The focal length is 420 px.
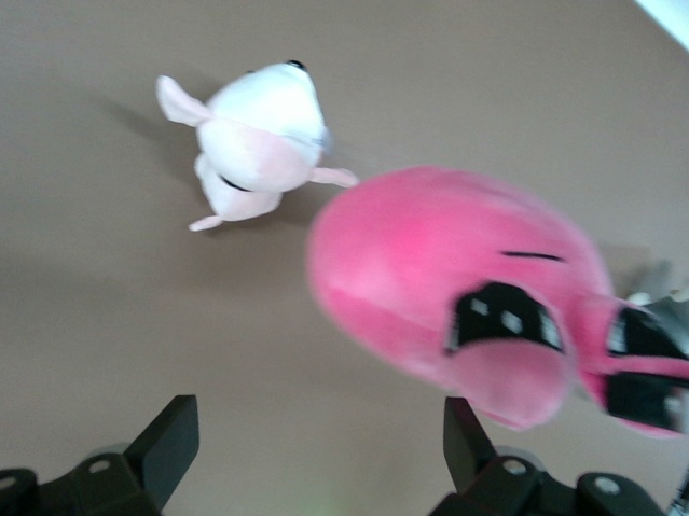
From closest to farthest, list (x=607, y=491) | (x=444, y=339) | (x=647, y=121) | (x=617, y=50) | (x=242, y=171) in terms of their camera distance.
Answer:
(x=607, y=491), (x=444, y=339), (x=242, y=171), (x=617, y=50), (x=647, y=121)

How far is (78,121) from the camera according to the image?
419 mm

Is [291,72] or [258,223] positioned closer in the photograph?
[291,72]

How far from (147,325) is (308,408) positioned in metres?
0.23

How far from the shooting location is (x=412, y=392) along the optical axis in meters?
0.61

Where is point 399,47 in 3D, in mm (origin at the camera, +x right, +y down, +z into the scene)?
(67, -256, 509)

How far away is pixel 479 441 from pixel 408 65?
0.49 m

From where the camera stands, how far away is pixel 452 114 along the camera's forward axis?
54.8cm

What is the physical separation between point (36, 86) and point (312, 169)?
0.942 feet

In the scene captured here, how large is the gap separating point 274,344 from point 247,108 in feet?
1.00

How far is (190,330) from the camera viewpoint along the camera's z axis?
19.35 inches

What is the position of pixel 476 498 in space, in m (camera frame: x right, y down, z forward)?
(0.029, 0.054, 0.092)

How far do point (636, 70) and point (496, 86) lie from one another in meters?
0.25

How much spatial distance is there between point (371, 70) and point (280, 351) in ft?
1.20

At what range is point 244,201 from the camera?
0.42 meters

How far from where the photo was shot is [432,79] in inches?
20.85

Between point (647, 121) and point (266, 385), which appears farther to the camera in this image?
point (647, 121)

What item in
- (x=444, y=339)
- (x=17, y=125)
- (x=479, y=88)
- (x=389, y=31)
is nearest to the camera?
(x=444, y=339)

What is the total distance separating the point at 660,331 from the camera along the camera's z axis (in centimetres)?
28.5

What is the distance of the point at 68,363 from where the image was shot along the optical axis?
0.46 meters

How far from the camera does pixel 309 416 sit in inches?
22.15

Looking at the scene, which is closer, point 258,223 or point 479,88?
point 258,223

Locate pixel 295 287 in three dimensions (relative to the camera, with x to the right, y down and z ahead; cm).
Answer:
(-6.1, 3.6, 52.3)
